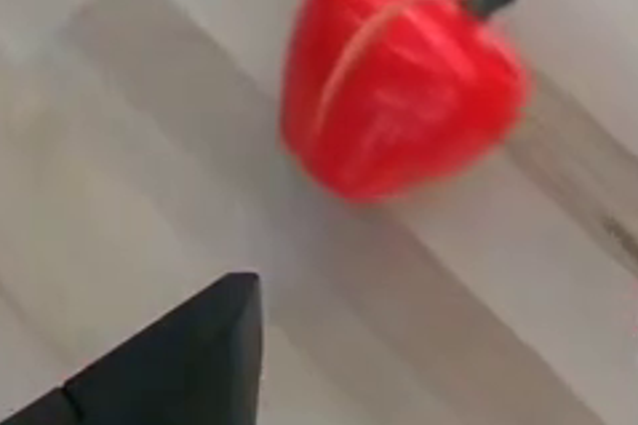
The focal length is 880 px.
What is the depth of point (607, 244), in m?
0.238
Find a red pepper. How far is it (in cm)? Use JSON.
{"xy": [407, 81], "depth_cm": 19.4}
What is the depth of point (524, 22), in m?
0.247
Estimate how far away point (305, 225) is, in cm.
23.9
